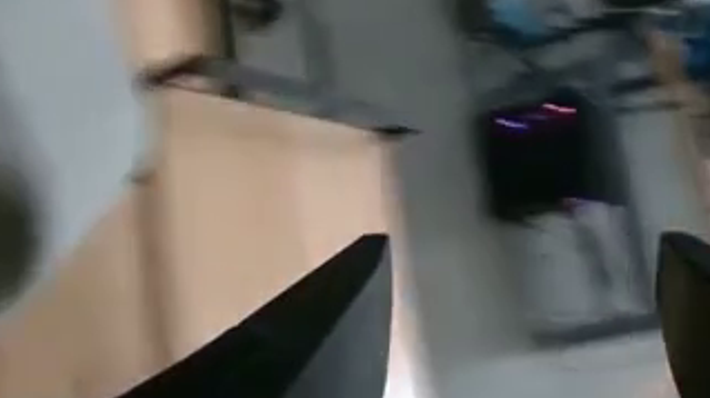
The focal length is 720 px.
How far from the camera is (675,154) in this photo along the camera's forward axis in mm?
3358

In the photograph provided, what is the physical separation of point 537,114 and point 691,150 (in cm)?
65.4

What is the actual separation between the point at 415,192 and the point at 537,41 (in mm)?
1385

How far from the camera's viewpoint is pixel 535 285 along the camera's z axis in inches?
129.06

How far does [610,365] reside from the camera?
3.863m

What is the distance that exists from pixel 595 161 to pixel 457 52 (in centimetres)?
82.0

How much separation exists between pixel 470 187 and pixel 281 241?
2.636 metres

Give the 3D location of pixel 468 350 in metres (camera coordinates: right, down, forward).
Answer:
(0.426, 0.554, 2.672)

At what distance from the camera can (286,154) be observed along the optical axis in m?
0.426

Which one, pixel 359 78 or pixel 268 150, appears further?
pixel 359 78

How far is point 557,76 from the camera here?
311.9 cm

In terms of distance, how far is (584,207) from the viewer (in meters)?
2.910

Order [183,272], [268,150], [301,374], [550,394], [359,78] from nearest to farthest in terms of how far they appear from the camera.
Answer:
[301,374] < [183,272] < [268,150] < [359,78] < [550,394]

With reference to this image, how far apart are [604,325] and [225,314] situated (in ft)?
10.013

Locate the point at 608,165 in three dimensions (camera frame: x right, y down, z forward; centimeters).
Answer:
(104.7, -13.6, 285.3)

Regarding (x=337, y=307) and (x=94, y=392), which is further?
(x=94, y=392)

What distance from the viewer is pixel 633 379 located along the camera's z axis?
406.9cm

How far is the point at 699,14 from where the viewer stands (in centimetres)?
323.1

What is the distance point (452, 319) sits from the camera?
263.2 centimetres

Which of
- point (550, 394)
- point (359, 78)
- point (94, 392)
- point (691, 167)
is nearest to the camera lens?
point (94, 392)

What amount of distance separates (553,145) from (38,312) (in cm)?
266.8

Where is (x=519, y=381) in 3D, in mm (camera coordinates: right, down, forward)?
(681, 746, 2948)

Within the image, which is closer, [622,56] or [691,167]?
[691,167]
